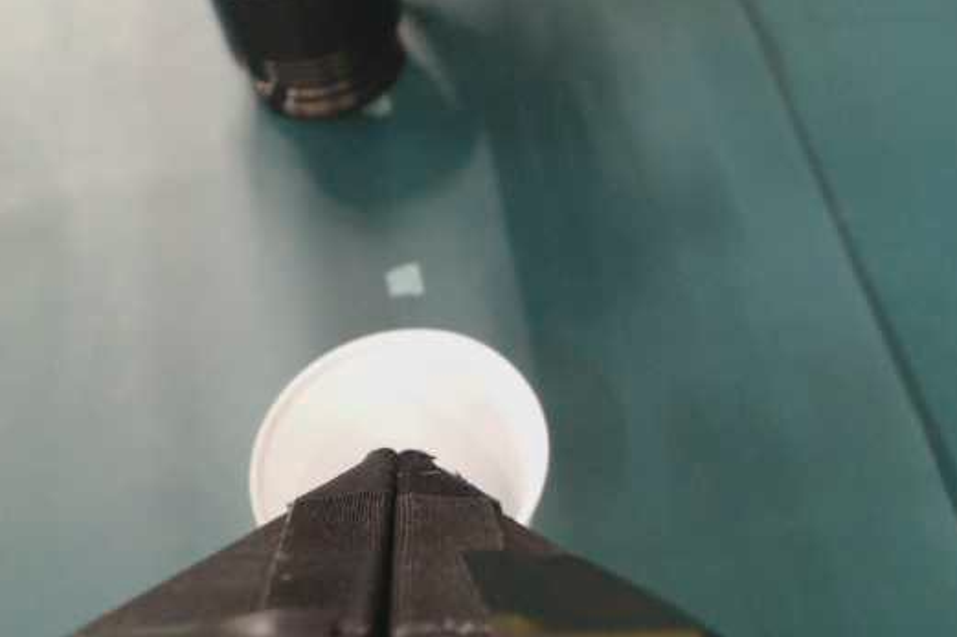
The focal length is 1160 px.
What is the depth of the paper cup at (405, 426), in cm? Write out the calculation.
Actual size ≈ 8.0 cm
Edges: (259, 426), (546, 426)
Size in pixels = 546 − 259 = 287 px
Distance = focal length × actual size / size in pixels = 1160 × 8.0 / 287 = 32.3 cm
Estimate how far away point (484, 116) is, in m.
0.45
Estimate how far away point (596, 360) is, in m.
0.39
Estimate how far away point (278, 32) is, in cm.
43.0
